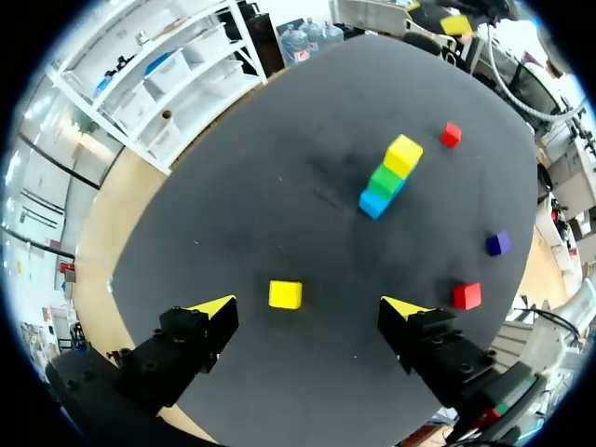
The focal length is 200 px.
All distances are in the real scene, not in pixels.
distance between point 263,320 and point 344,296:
11.1 cm
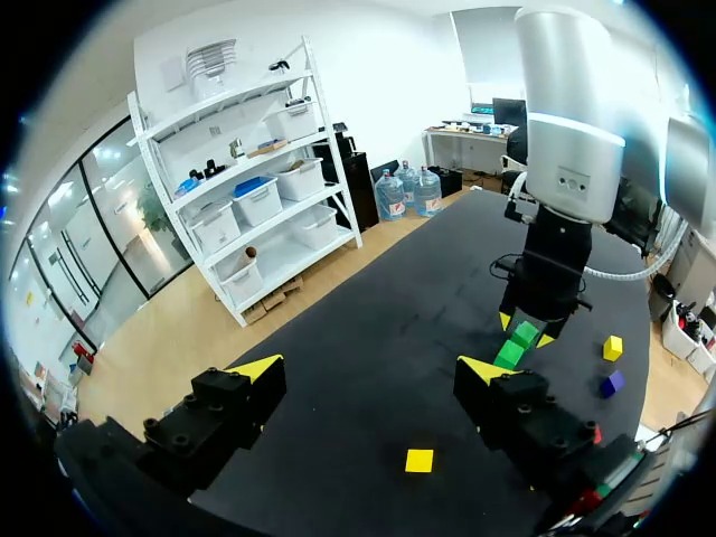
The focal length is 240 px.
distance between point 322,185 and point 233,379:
164.7 cm
